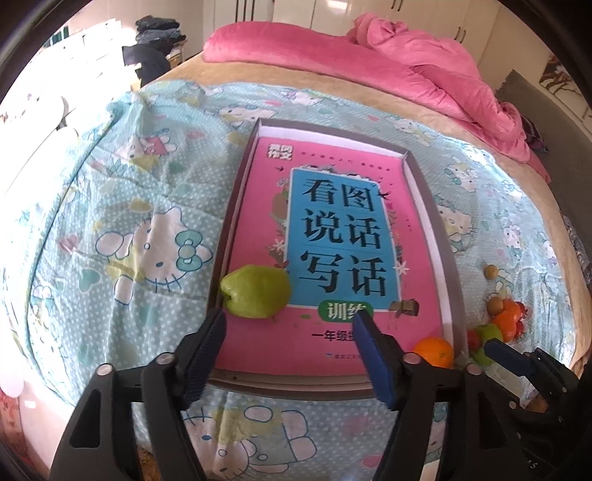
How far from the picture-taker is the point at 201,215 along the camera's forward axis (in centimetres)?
21.2

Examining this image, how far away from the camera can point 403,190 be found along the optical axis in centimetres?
27.3

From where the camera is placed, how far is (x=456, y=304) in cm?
18.0

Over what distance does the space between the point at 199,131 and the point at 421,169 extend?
0.362 meters

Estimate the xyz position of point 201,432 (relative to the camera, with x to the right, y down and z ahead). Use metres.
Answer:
(-0.070, 0.139, 0.127)

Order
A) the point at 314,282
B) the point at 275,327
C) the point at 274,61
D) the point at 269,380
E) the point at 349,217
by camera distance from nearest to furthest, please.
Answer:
the point at 269,380
the point at 275,327
the point at 314,282
the point at 349,217
the point at 274,61

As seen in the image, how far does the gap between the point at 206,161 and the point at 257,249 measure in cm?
13.9

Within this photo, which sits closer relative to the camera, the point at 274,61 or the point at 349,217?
the point at 349,217

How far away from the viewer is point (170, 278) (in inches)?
7.01

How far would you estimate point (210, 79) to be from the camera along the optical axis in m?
0.407

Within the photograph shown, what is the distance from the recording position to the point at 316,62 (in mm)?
488

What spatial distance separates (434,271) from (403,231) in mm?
58

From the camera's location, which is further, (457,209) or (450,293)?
(457,209)

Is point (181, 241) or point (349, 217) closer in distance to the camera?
point (181, 241)

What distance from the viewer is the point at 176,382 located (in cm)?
6.2

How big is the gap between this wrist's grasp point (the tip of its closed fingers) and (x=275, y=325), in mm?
50

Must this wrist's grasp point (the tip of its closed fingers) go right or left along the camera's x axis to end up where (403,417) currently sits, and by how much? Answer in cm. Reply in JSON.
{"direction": "right", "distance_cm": 3.1}

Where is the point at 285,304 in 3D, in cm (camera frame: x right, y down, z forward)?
(-0.5, 3.7, 16.6)

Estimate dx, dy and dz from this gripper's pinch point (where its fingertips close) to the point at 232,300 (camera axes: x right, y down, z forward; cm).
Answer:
(-4.0, -0.3, 1.9)

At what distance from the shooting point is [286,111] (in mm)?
336

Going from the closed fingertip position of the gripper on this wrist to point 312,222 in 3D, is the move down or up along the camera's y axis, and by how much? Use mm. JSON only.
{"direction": "up", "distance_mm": 65}

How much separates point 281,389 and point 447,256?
0.683ft

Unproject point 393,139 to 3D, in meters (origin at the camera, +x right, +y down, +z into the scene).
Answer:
(0.190, -0.214, 0.359)

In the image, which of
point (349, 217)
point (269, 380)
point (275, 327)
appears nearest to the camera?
point (269, 380)

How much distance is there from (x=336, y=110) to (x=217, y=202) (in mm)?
315

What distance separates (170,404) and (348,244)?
0.200 m
